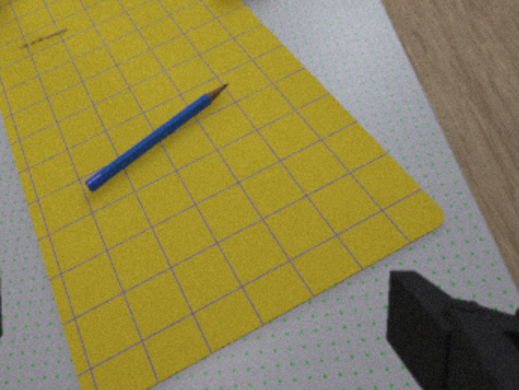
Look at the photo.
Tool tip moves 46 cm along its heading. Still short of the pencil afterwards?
No
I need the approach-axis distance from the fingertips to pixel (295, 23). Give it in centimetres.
38.1 cm
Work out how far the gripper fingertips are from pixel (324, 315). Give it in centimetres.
22.4 cm
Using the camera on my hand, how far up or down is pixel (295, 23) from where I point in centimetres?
Up 9.6 cm
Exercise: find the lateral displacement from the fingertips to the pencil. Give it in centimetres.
Left 3.4 cm
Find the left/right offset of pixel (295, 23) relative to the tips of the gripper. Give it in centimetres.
Right 9.4 cm
